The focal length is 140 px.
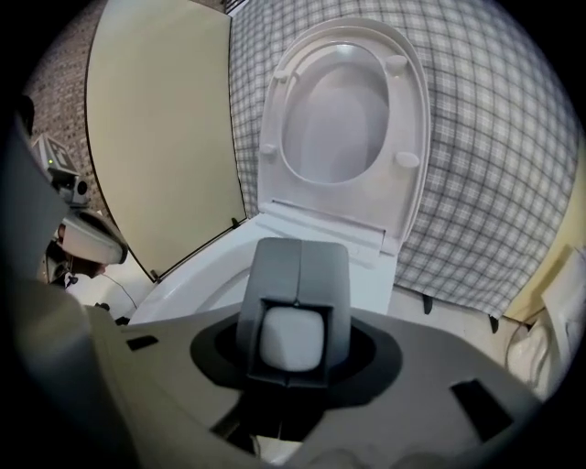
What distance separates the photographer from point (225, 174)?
37.46 inches

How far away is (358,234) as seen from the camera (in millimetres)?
268

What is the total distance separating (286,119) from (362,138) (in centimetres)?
17.9

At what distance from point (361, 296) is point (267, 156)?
366 millimetres

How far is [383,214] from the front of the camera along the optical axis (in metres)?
0.243

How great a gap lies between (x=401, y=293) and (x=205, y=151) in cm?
146.7

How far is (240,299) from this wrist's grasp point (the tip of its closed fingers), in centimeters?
30.6

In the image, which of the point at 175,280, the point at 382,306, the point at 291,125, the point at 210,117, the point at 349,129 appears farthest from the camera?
the point at 210,117

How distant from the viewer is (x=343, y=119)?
0.811 feet

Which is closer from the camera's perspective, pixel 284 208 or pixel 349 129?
pixel 349 129

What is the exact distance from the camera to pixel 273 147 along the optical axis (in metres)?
0.304

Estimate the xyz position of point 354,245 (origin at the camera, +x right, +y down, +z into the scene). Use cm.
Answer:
(12.3, 2.5, 26.2)

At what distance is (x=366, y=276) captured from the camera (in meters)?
0.219

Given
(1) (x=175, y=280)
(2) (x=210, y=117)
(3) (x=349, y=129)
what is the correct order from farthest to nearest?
1. (2) (x=210, y=117)
2. (3) (x=349, y=129)
3. (1) (x=175, y=280)

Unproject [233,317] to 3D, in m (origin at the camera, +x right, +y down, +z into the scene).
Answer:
(-0.034, 0.049, 0.069)

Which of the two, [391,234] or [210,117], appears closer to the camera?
[391,234]

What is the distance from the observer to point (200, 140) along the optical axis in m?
0.706

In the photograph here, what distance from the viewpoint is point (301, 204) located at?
1.106 ft

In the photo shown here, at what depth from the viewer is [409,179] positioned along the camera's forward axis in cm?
18.8

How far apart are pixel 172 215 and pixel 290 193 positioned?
0.837 metres

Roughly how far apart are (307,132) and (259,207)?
24.3cm

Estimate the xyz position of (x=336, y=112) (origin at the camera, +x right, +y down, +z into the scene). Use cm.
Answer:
(9.8, -27.6, 24.8)

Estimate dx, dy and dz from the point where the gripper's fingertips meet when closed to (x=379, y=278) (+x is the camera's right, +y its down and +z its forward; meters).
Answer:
(0.156, 0.026, 0.104)

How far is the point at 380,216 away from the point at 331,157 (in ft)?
0.577

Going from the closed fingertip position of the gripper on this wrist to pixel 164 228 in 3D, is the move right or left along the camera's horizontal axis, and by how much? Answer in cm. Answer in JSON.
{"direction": "left", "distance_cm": 79.2}

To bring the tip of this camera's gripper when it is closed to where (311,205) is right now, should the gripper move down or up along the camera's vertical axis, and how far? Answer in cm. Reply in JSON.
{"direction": "up", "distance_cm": 11.9}

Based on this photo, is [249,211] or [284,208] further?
[249,211]
